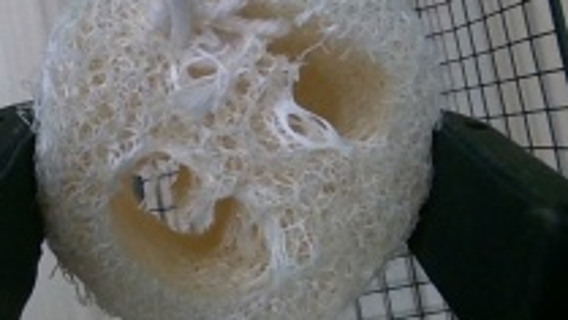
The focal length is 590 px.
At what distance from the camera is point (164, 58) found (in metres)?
0.067

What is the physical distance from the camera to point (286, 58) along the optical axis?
0.073 metres

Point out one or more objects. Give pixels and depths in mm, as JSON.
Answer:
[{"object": "loofah sponge", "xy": [232, 180], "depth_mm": 73}]

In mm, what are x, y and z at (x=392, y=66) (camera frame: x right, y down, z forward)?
(13, -12, 75)

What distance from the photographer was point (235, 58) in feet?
0.230

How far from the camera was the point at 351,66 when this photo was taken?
0.245 feet

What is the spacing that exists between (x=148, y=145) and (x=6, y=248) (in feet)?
0.073

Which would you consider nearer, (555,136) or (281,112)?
(281,112)

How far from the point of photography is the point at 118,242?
0.236ft

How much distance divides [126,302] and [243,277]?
1.5 cm

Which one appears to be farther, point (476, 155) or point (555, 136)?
point (555, 136)

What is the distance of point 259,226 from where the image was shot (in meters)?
0.075

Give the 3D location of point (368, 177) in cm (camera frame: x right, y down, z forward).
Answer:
(1.0, 0.2, 7.7)

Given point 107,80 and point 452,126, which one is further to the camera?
point 452,126

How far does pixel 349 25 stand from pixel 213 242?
0.032 meters

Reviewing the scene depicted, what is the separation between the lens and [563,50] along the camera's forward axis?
20.7cm

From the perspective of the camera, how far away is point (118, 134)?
0.068 meters

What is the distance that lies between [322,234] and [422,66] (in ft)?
0.080
